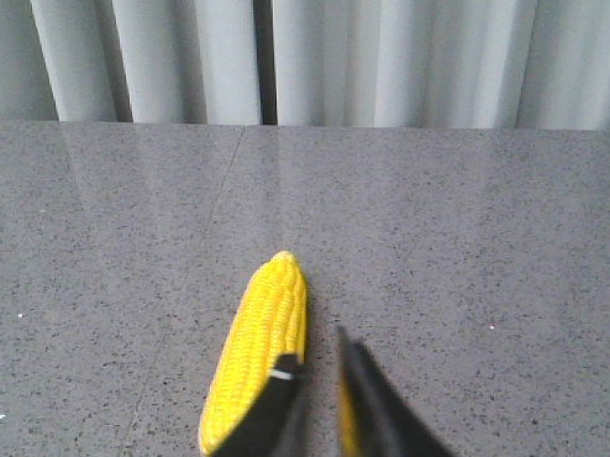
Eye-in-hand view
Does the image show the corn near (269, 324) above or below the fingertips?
Above
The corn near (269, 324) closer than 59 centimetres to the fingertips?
Yes
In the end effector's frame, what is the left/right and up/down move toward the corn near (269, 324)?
Left by 3.1 centimetres and down by 11.0 centimetres
